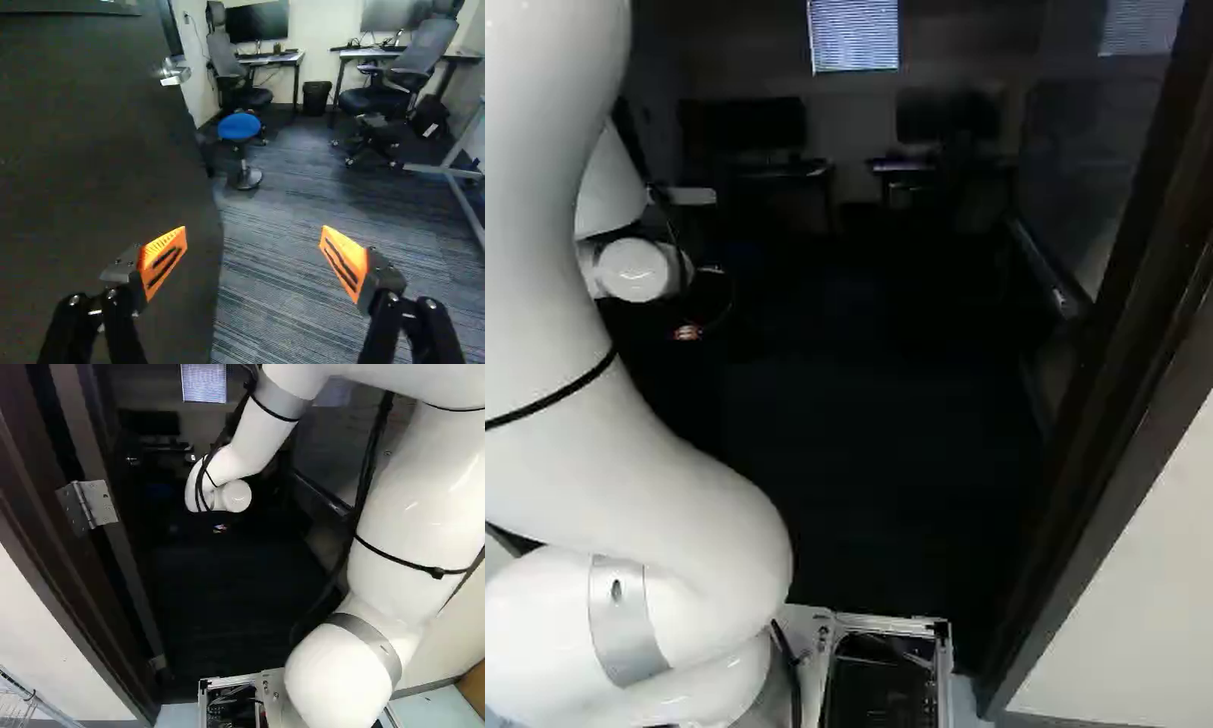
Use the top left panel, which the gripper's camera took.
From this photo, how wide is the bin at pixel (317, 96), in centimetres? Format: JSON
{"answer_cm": 32}

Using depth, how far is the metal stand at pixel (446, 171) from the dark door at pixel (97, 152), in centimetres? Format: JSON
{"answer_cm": 208}

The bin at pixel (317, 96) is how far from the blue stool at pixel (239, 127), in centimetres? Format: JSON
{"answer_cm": 167}

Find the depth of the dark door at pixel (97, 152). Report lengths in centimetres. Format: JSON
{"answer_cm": 31}

